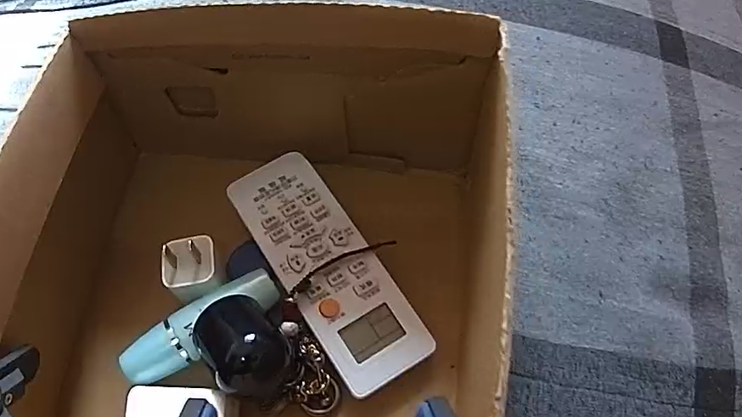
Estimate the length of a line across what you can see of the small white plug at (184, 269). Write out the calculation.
Real size: about 2.9 cm
Opposite edges: (162, 277), (216, 259)
Apparent size = sqrt((216 - 162)^2 + (277 - 259)^2) = 57 px
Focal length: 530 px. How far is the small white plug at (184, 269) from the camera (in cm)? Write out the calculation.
Depth = focal length * real size / apparent size = 530 * 2.9 / 57 = 27.0 cm
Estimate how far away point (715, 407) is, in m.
0.221
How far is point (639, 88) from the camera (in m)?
0.310
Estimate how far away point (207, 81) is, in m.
0.256
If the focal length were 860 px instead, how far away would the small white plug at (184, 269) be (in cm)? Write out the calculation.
Depth = focal length * real size / apparent size = 860 * 2.9 / 57 = 43.8 cm
